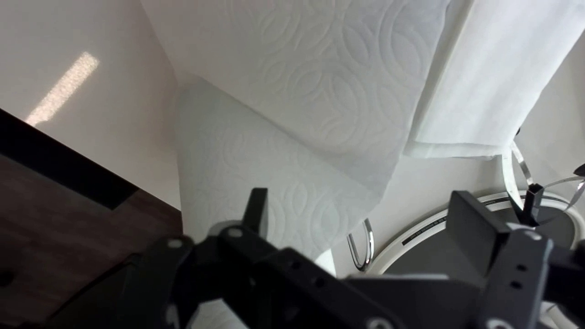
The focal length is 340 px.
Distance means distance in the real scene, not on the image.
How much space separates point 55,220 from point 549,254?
6.338 feet

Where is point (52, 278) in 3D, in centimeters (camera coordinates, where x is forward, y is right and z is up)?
(185.0, -133.5, -62.4)

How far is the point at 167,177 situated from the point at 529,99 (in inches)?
15.81

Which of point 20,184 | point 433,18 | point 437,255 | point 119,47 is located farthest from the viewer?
point 20,184

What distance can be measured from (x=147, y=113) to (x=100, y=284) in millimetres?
1871

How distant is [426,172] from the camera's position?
1.671 ft

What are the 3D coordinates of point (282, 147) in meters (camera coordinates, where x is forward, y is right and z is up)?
(0.213, -0.008, 0.011)

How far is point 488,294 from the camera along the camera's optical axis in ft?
0.257

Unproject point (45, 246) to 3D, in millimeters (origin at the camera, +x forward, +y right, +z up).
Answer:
(1689, -1258, -404)

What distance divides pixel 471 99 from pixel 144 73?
31.1 cm

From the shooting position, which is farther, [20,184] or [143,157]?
[20,184]

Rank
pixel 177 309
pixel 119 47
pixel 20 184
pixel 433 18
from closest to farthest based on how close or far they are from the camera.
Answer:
pixel 177 309
pixel 433 18
pixel 119 47
pixel 20 184

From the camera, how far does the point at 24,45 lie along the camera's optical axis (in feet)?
1.049

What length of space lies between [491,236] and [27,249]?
2149 millimetres

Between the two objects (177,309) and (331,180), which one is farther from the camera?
(331,180)

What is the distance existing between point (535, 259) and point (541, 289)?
1.4 centimetres

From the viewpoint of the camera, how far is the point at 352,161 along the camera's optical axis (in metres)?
0.199

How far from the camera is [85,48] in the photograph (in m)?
0.330

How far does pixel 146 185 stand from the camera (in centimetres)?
45.3

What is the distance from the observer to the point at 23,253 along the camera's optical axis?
1.704 m

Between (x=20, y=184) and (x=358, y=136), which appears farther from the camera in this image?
(x=20, y=184)

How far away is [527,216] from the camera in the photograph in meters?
0.506

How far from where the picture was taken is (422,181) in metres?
0.519
